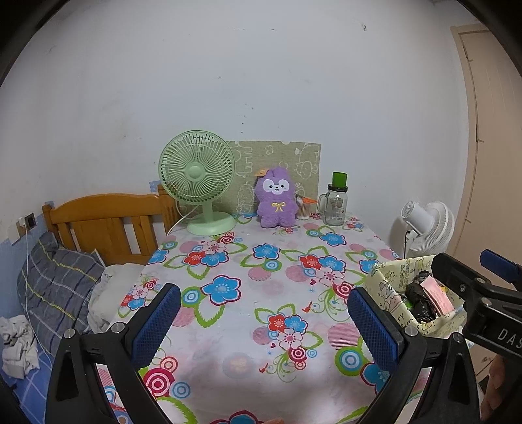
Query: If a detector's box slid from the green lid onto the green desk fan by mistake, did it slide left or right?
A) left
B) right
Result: A)
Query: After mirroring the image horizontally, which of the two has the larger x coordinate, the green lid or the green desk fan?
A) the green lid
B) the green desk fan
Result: B)
